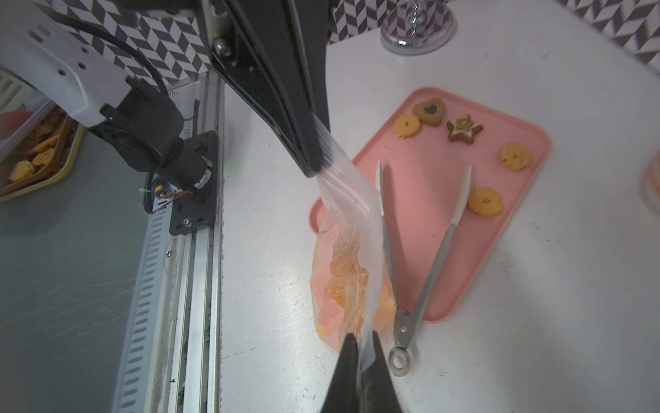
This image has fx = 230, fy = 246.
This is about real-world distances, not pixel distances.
<question>What's the spatial distance between the spot at pixel (398, 31) and the spot at pixel (94, 180)?</question>
<answer>Around 66.7 centimetres.</answer>
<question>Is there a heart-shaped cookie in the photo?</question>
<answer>Yes, there is</answer>
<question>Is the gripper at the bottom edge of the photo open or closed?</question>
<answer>Closed or nearly closed</answer>
<question>Let me know the depth of the pink tray located at (500, 229).</question>
<answer>Around 28.3 centimetres.</answer>
<question>How far back from the lens is the spot at pixel (398, 31)?</question>
<answer>Around 48.3 centimetres.</answer>
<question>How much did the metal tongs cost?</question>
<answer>The photo can't show what the tongs cost.</answer>
